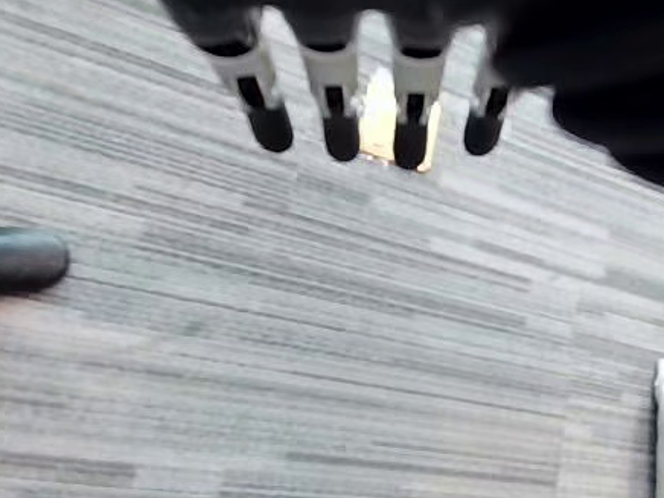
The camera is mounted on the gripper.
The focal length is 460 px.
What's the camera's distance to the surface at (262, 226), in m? 0.577 metres
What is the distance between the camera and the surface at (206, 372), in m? 0.542 metres
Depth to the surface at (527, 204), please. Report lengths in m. 0.659 metres
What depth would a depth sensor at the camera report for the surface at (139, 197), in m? 0.556 metres
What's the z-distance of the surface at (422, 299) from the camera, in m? 0.606 metres
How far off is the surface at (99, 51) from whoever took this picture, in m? 0.569 metres
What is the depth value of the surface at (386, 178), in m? 0.620 metres
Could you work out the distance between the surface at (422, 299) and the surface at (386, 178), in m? 0.172 metres
